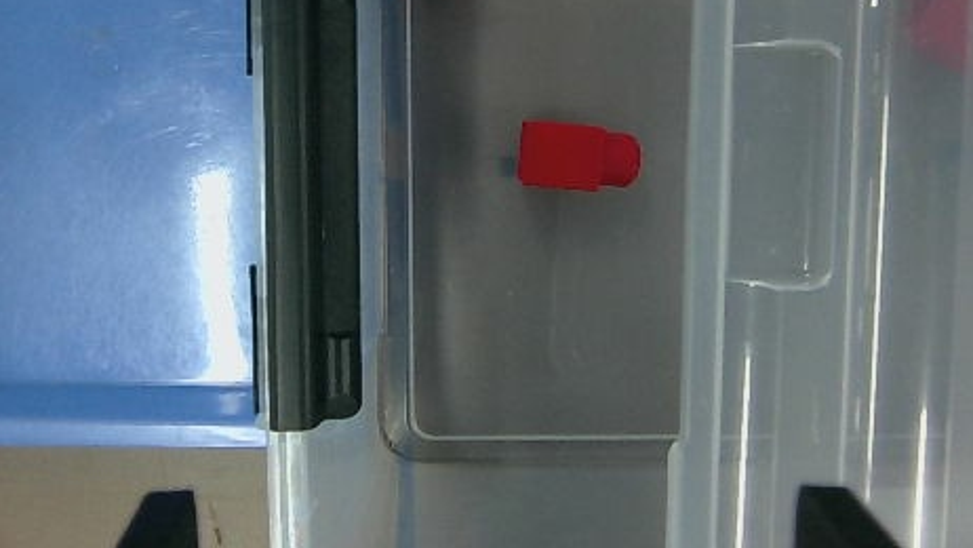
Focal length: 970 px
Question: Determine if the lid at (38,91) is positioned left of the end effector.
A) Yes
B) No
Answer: A)

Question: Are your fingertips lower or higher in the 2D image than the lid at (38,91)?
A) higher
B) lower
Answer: B)

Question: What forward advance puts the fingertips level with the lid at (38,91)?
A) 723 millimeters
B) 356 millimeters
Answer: B)

